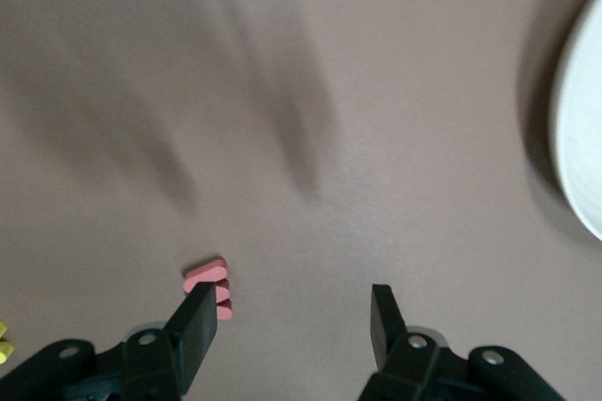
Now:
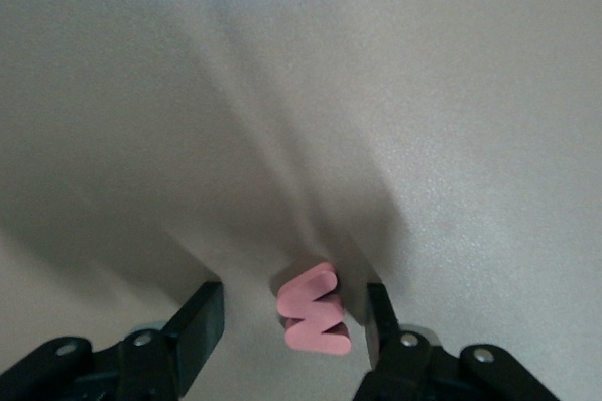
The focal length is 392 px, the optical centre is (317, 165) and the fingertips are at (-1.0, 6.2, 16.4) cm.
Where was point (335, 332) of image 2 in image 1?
[222, 305]
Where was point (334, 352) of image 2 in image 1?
[221, 318]
